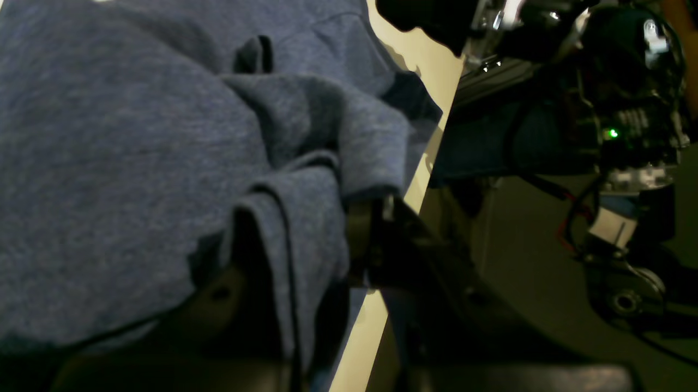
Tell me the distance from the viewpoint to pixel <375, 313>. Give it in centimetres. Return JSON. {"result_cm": 25}
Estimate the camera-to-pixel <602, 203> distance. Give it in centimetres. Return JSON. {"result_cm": 26}
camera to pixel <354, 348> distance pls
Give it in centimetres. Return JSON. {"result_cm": 23}
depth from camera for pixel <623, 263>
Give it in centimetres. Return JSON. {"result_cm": 26}
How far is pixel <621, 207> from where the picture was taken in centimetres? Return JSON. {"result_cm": 26}
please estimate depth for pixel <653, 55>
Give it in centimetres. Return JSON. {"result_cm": 23}
